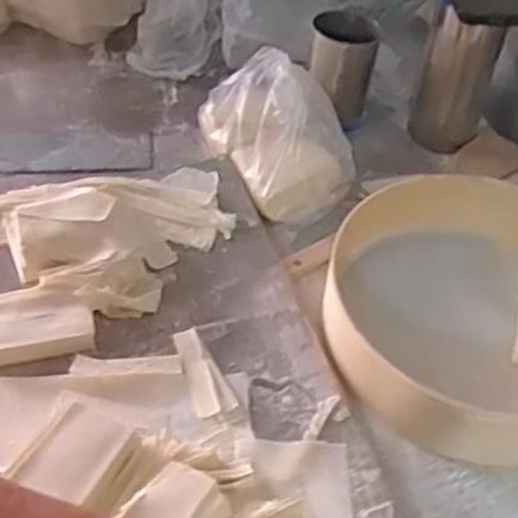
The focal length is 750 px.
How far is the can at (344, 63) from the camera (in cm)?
93.1
